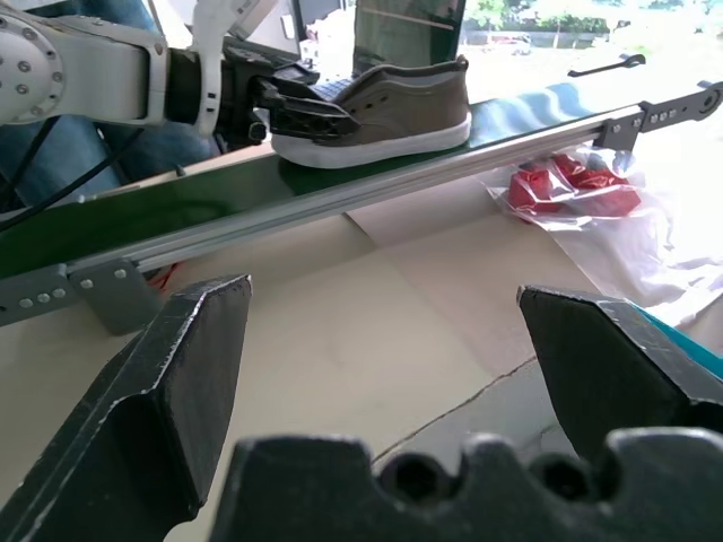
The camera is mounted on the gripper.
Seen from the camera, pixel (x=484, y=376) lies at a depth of 27.8 centimeters.
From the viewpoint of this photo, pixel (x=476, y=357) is 29.0 centimeters away.
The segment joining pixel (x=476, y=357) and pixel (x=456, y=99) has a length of 20.5 centimeters.
